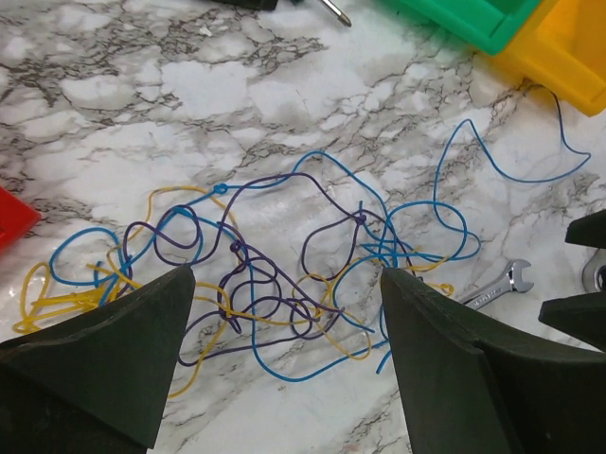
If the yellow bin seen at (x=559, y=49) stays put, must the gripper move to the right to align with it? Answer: Yes
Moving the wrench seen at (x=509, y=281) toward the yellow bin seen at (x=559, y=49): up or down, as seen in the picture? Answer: up
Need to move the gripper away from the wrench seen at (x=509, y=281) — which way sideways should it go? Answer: left
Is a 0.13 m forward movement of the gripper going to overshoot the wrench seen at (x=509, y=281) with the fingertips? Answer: Yes
